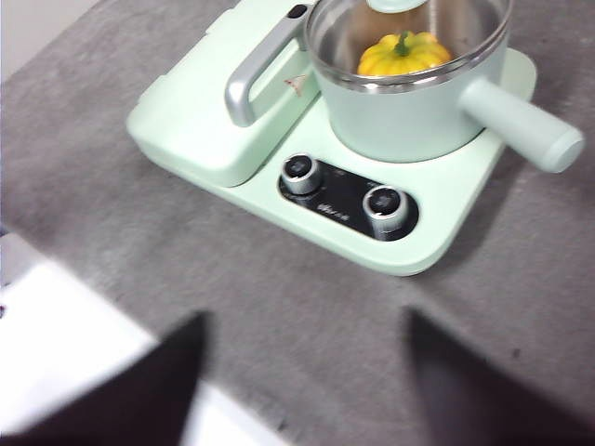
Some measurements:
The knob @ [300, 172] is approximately 3.4 cm in width.
